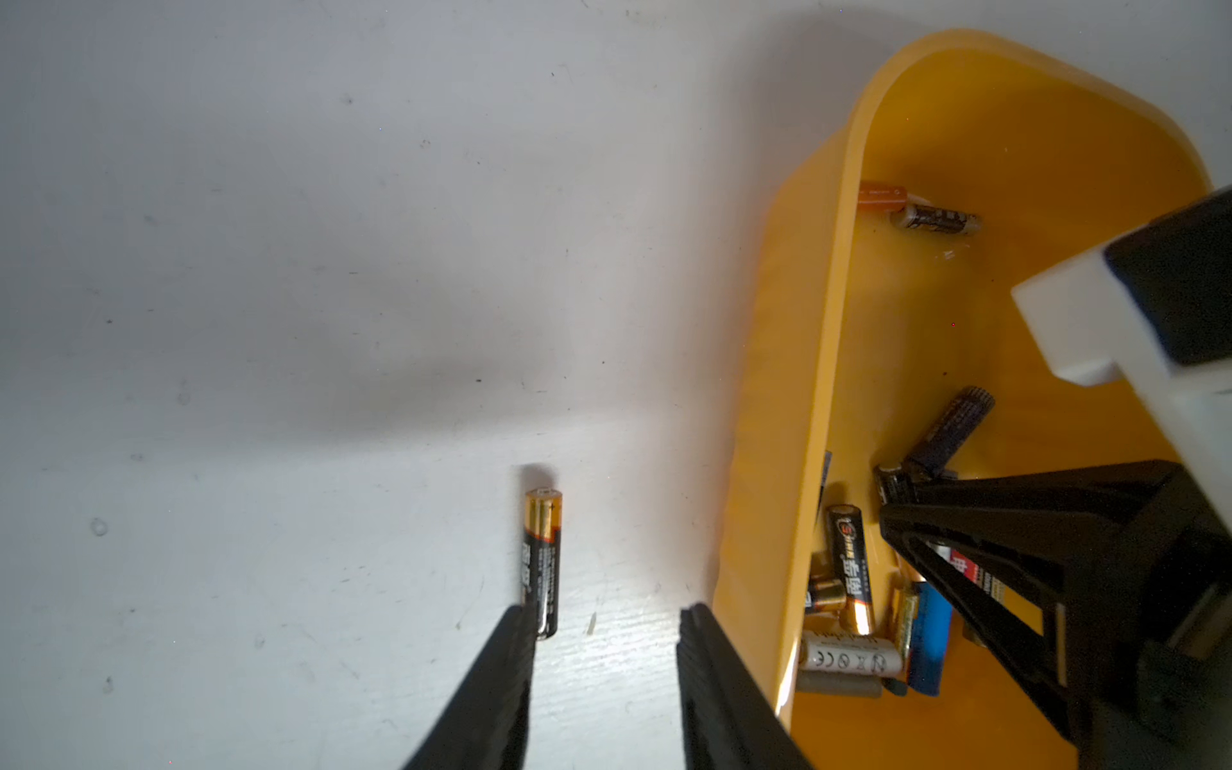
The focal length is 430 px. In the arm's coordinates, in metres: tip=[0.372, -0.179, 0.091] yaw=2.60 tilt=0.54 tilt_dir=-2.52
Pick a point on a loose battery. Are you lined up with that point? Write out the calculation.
Loose battery: pixel (543, 557)
Where the gripper would land: (568, 528)
Offset right in the picture ≈ -0.009 m
Offset up in the picture ≈ -0.008 m
Picture right, in the arm's axes = (cos(yaw), sin(yaw)) = (cos(2.60), sin(2.60)) = (-0.857, 0.516)
Picture up, in the arm's axes = (-sin(yaw), cos(yaw)) = (-0.516, -0.857)
Move = offset right × picture right + offset up × picture up = -0.009 × (-0.857, 0.516) + (-0.008) × (-0.516, -0.857) = (0.012, 0.002) m
Target = tip + move = (0.372, -0.179) + (0.012, 0.002) = (0.384, -0.177) m
Length of the move = √(0.012² + 0.002²) = 0.012 m
Lined up (within 0.02 m)? 0.012 < 0.02, so yes
